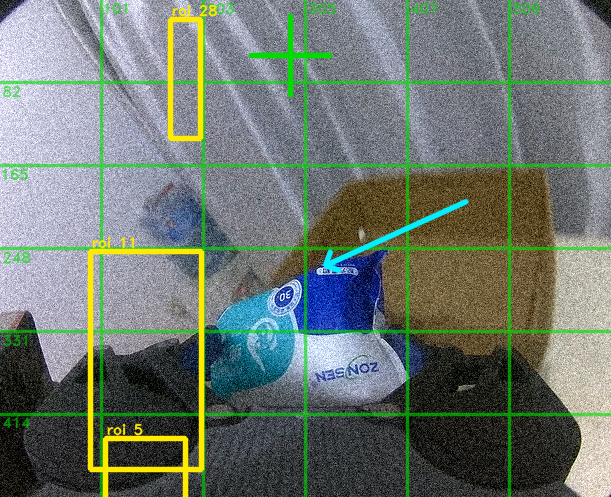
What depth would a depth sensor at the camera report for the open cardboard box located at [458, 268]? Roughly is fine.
The open cardboard box located at [458, 268] sits about 0.33m away.
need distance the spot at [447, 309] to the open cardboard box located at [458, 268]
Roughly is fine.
About 0.07m.
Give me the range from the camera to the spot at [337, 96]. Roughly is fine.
That's 0.48m.
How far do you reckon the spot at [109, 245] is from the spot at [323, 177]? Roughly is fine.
Roughly 0.88m.
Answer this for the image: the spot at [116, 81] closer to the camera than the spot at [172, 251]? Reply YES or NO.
YES
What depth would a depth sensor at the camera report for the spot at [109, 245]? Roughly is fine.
Approximately 0.93m.
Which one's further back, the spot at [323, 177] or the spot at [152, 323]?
Looks like the spot at [152, 323].
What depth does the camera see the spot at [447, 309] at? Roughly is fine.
Its depth is about 0.30m.
